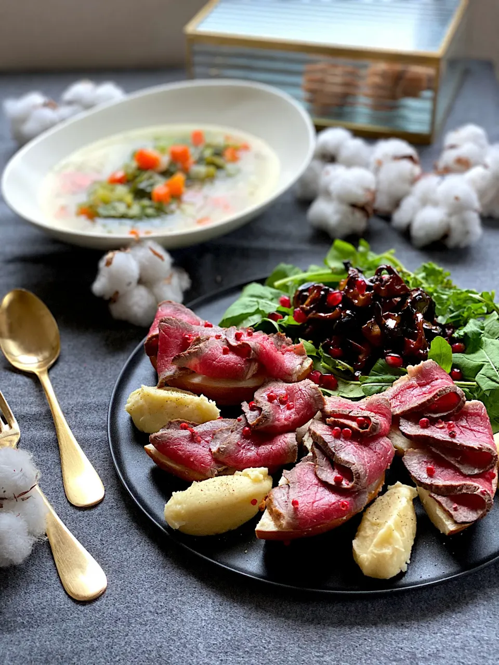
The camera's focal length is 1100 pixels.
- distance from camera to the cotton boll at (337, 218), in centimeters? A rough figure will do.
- 91 centimeters
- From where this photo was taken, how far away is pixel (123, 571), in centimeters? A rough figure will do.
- 63 centimeters
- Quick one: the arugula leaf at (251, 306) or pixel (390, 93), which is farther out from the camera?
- pixel (390, 93)
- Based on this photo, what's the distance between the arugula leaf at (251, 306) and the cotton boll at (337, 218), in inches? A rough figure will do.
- 7 inches
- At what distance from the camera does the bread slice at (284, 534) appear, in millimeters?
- 613 millimeters
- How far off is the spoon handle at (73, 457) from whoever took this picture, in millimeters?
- 699 millimeters
